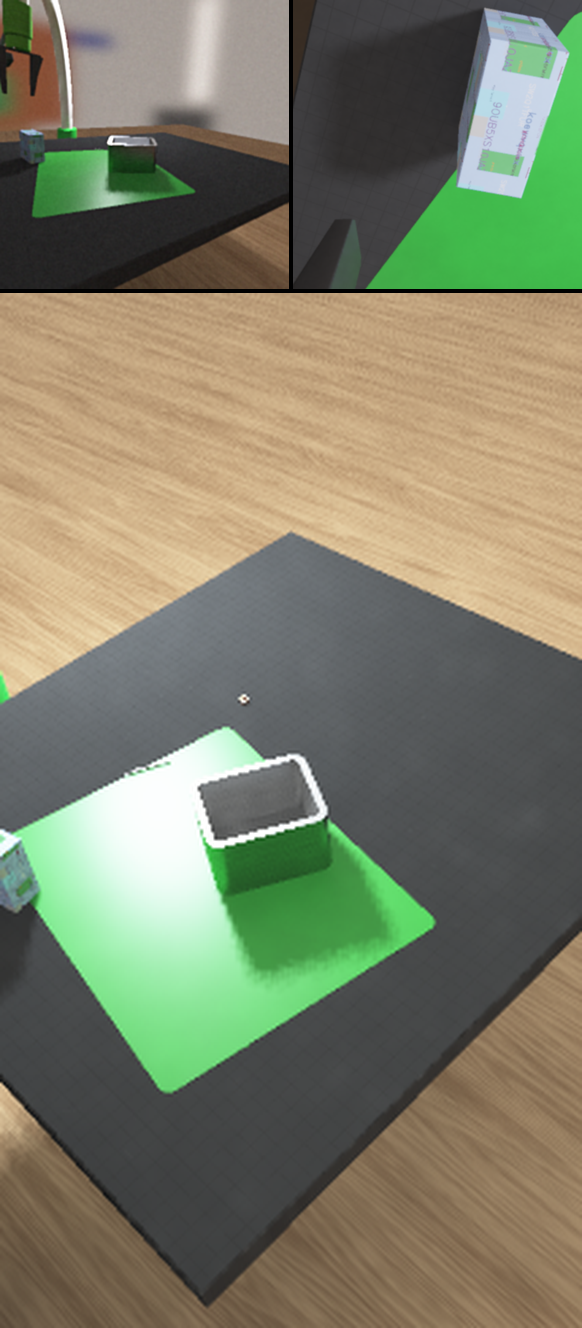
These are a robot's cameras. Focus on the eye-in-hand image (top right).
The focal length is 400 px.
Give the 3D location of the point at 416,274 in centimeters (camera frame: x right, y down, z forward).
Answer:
(-1.9, 11.9, 36.4)

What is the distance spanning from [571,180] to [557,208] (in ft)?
0.092

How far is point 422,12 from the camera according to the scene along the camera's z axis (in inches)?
9.93

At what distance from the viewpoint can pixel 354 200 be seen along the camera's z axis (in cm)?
32.9

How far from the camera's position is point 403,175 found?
1.028 feet

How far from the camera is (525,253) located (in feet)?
1.126

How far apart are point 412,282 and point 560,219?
0.487 ft

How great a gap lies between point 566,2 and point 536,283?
0.243 m

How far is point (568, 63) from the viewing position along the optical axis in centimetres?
26.1

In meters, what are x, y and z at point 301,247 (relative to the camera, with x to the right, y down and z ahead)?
(-0.123, 0.093, 0.359)

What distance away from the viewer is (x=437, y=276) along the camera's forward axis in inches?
14.34

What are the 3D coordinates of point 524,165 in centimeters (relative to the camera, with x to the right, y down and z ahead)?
(4.6, 1.1, 21.0)

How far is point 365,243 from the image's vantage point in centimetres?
35.1

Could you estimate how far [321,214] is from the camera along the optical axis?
33.8cm

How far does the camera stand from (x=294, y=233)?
1.151 feet
